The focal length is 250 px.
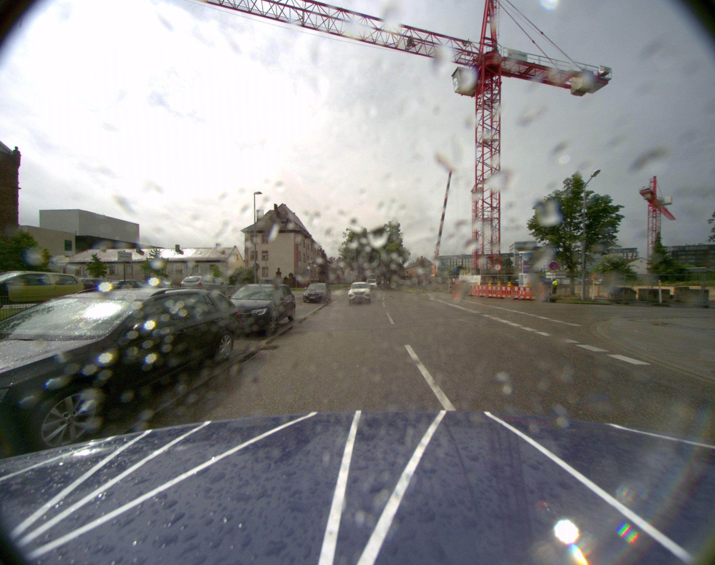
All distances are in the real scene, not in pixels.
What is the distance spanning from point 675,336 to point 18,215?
194 ft

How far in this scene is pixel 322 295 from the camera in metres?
18.5

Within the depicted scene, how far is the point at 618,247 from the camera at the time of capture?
17.4 metres

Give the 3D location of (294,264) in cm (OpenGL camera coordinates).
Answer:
(-1303, 407, -5054)

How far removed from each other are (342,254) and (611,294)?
125 ft

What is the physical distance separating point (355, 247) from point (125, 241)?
2910 inches

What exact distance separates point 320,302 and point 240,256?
149 feet

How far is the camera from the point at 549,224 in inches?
730

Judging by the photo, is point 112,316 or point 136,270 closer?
point 112,316

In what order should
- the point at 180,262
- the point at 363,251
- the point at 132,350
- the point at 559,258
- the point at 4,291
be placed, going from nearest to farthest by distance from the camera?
1. the point at 132,350
2. the point at 4,291
3. the point at 559,258
4. the point at 363,251
5. the point at 180,262

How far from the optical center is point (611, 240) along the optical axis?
59.7ft

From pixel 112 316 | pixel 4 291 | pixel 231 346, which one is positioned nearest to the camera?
pixel 112 316

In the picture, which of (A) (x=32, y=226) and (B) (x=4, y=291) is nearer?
(B) (x=4, y=291)

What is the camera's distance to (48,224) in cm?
6982

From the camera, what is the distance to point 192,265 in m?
51.6

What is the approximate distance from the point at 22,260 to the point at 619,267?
87.2 metres

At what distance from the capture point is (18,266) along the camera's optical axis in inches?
1041

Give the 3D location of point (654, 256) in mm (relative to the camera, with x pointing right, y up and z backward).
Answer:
(47367, 4539, -40230)

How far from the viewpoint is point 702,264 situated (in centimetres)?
4038

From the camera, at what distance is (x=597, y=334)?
722cm

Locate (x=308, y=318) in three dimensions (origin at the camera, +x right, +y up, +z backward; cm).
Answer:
(-237, -155, -1189)

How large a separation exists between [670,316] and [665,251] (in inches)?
1769

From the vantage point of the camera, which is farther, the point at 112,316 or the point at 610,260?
the point at 610,260
